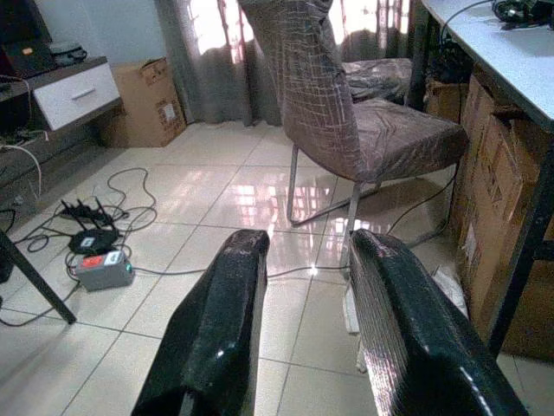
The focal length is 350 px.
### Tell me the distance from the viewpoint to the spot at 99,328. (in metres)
1.067 metres.

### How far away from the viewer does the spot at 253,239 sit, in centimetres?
8.7 centimetres.

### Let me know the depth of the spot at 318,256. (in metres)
1.201 metres.

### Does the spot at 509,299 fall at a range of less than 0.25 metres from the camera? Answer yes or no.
No.

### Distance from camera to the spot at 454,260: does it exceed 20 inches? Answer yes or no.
Yes.

